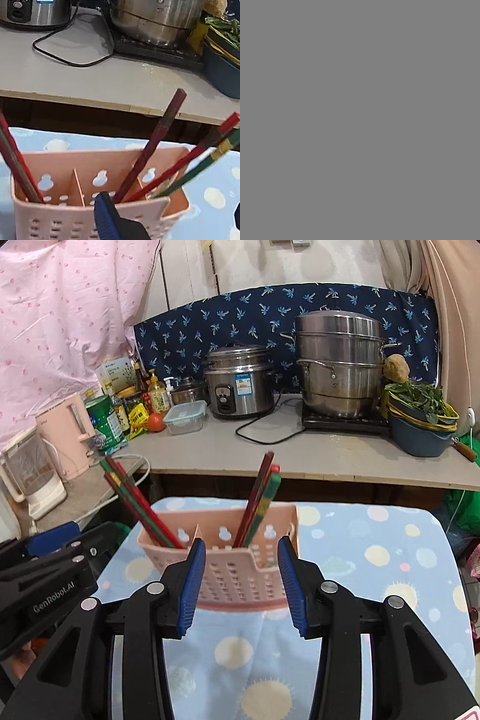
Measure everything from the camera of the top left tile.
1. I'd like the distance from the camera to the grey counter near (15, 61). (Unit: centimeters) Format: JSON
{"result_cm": 57.5}
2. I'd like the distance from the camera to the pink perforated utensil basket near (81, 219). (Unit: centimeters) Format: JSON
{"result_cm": 21.4}
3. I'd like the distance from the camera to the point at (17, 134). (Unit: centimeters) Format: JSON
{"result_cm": 45.0}
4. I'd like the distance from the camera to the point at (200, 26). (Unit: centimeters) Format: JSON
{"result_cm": 82.3}
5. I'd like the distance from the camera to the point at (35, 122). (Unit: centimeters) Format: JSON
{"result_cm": 67.6}
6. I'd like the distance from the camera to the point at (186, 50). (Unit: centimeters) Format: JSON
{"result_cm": 77.4}
